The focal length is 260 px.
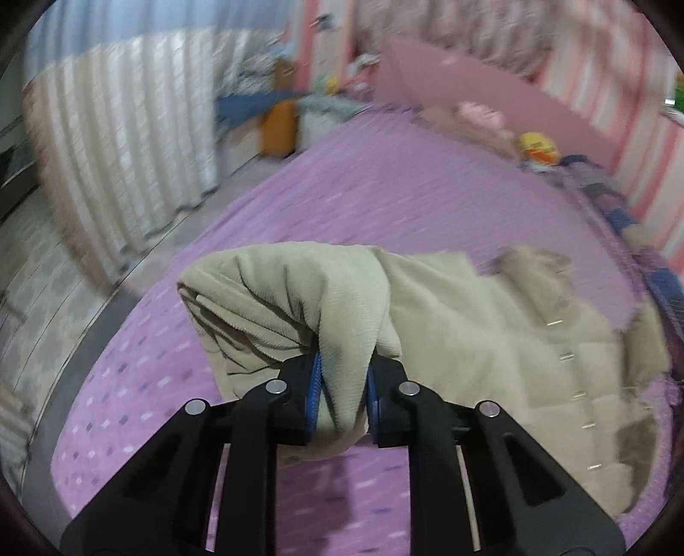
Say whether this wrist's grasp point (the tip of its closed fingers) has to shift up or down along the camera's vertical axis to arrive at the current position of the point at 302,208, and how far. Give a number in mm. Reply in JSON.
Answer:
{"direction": "up", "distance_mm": 162}

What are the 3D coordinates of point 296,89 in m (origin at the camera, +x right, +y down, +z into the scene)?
(-0.357, -1.443, 1.696)

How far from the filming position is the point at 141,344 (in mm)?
271

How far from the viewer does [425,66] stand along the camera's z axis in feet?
4.114

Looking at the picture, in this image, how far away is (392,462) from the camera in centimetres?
22.9

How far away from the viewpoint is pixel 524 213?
70.5cm

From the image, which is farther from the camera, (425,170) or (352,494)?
(425,170)

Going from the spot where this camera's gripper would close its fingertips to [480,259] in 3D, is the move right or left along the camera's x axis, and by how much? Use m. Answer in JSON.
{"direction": "right", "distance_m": 0.286}

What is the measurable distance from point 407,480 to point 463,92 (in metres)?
1.881

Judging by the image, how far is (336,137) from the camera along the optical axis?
0.860 metres

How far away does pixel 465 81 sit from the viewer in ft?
4.025

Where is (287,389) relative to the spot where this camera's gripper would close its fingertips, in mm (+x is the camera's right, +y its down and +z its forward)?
(-16, -1, -59)

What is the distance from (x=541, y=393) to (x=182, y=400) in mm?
445

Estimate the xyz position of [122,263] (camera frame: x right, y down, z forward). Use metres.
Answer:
(-0.984, -0.045, 0.886)

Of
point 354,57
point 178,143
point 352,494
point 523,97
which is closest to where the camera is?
point 352,494

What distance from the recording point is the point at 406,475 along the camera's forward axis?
21.8cm

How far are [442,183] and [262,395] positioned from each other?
777 millimetres

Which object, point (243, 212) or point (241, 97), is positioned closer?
point (243, 212)

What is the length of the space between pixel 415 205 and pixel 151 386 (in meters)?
0.611

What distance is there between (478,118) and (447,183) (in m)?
0.985

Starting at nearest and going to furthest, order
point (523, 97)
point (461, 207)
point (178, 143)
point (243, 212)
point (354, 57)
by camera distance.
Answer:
point (243, 212) → point (461, 207) → point (178, 143) → point (523, 97) → point (354, 57)

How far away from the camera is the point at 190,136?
1.014 metres

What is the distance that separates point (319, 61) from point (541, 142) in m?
1.657

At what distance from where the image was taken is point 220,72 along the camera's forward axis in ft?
4.020

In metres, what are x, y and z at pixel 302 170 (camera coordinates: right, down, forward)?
(-0.103, -0.270, 0.652)

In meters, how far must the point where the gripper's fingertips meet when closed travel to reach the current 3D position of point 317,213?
0.403

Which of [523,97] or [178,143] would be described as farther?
[523,97]
